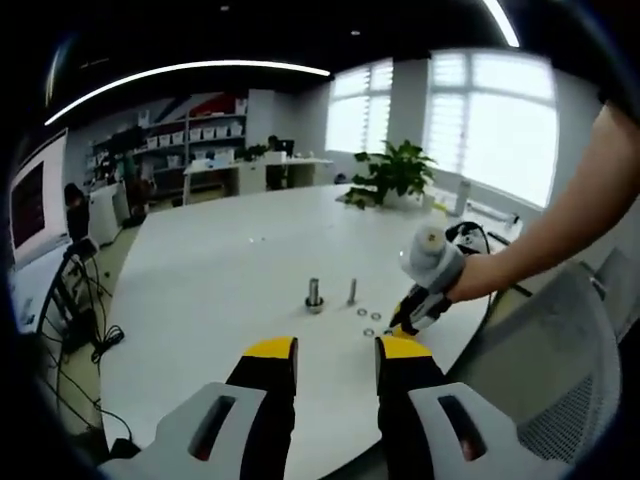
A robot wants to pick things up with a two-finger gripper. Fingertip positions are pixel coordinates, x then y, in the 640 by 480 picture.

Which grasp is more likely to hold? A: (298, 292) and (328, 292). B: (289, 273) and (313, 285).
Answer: A

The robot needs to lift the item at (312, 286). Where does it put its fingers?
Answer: [[298, 295], [328, 293]]

